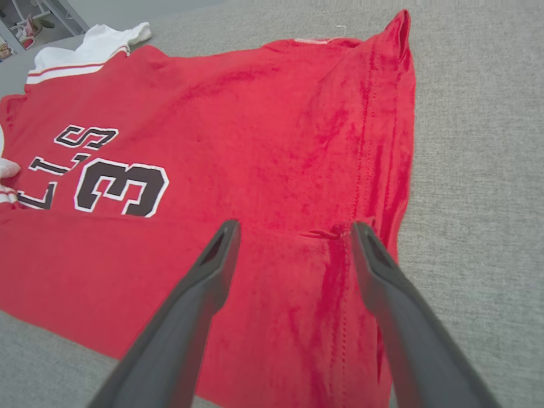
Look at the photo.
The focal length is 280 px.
Q1. Does the camera see the spot at [87, 111] at a greater distance than the spot at [273, 133]? Format: JSON
A1. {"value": true}

Q2. Does the camera see the spot at [543, 113] at a greater distance than the spot at [46, 188]? Format: JSON
A2. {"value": false}

Q3. Does the camera see the spot at [497, 148] at a greater distance than the spot at [383, 96]? Format: JSON
A3. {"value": false}

Q4. What's the depth to the spot at [401, 379] (centimetres)? Format: JSON
A4. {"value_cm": 6}

